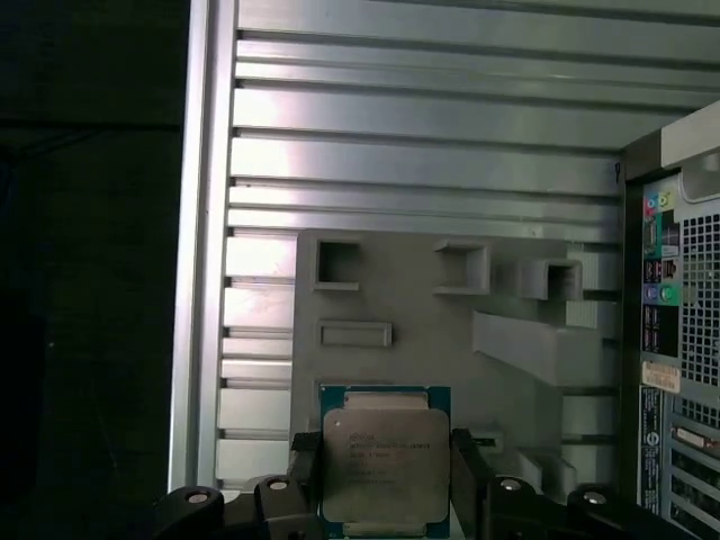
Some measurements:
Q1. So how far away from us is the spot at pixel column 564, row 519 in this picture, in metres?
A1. About 0.104 m

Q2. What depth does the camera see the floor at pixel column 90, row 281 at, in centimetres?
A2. About 116.6 cm

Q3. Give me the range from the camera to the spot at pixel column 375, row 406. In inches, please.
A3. About 6.0 in

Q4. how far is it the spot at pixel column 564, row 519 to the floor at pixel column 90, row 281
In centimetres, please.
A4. About 130.2 cm

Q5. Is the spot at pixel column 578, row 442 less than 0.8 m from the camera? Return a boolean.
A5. True

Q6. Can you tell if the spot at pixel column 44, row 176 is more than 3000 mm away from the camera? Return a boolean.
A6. False

